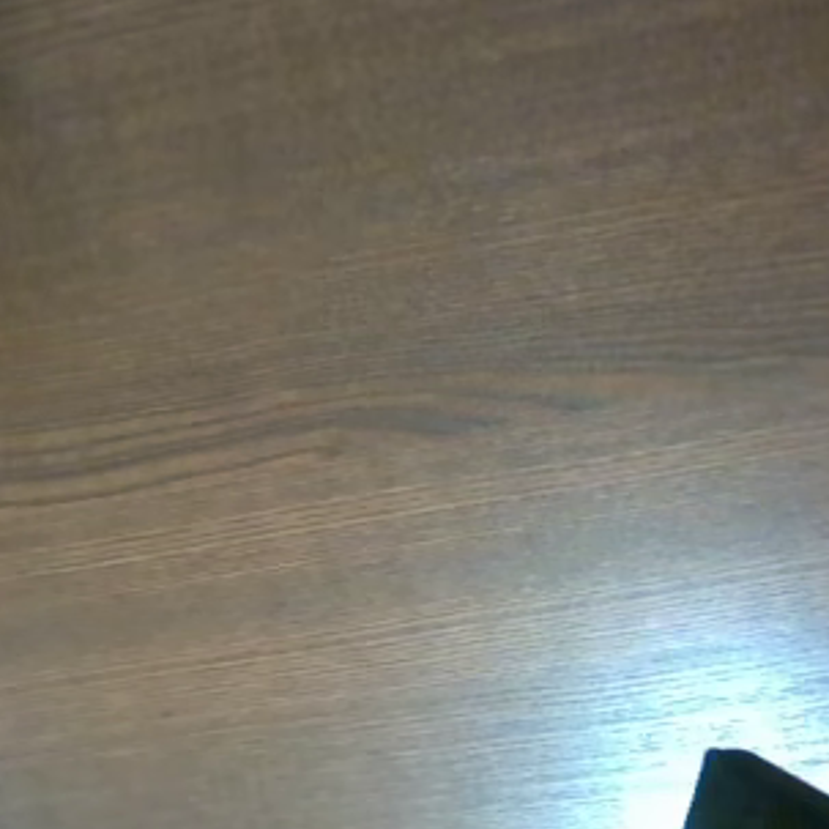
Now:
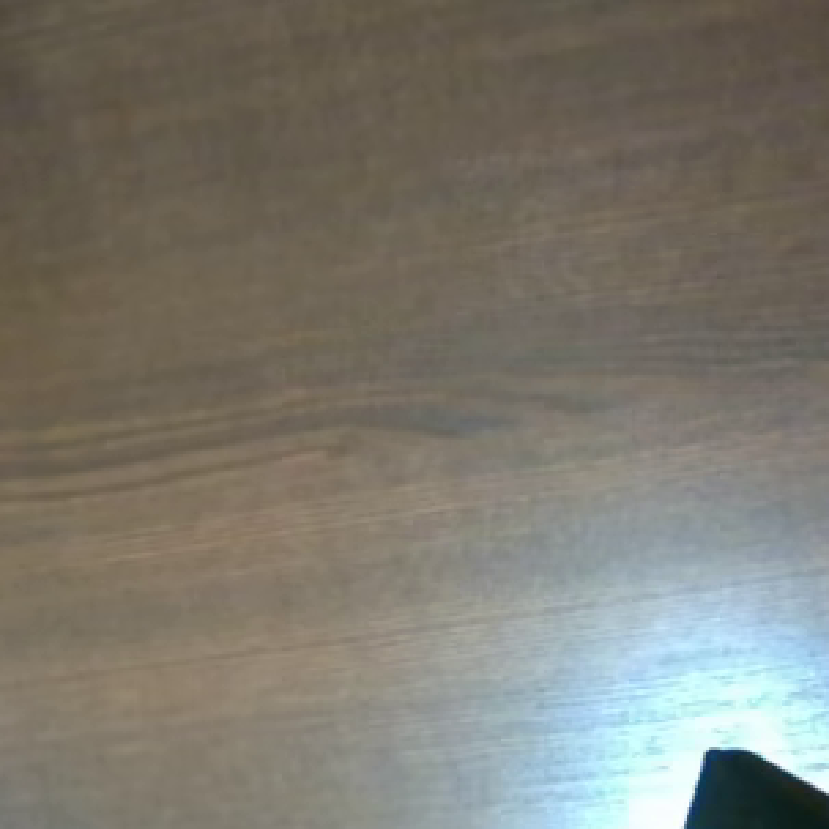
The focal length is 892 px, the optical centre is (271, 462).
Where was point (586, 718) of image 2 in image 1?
[581, 716]
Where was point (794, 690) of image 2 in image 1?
[788, 686]
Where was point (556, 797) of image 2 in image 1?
[551, 796]
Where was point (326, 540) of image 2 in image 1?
[319, 542]
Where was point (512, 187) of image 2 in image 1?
[500, 187]
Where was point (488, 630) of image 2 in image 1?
[481, 630]
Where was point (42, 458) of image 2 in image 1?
[33, 463]
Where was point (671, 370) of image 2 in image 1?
[661, 368]
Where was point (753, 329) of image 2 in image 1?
[742, 326]
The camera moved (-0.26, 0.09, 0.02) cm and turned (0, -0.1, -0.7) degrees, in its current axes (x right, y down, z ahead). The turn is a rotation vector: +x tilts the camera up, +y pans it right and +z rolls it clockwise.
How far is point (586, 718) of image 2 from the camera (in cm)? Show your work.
Match in image 1: (581, 716)
Lens distortion: small
With the camera's turn undone = (581, 716) rotated by (0, 0.1, 0.7) degrees = (580, 720)
Disparity in x = 580 - 586 = -6 px, too small to triangulate
Depth by eye ≈ 34.6 cm
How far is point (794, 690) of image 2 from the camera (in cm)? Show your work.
Match in image 1: (788, 686)
Lens distortion: small
With the camera's turn undone = (788, 686) rotated by (0, 0.1, 0.7) degrees = (787, 693)
Disparity in x = 787 - 794 = -7 px, too small to triangulate
Depth by eye ≈ 34.1 cm
